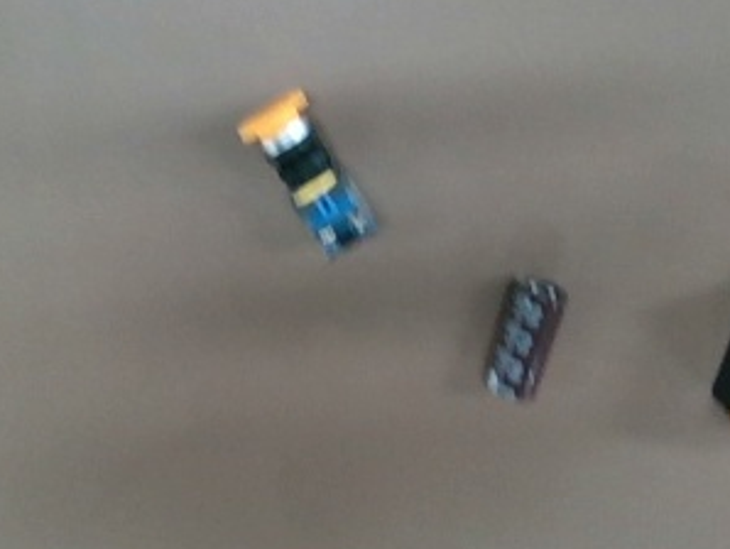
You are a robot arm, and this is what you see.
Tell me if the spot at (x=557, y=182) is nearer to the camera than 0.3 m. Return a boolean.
False

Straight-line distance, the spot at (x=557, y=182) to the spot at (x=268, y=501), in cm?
24.9 cm

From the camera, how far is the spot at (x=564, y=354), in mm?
Roughly 543 mm.

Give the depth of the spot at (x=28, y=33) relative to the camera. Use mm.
The depth is 472 mm.

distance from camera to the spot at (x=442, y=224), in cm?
I'd estimate 51.5 cm.

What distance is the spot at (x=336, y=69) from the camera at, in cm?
Roughly 48.7 cm.

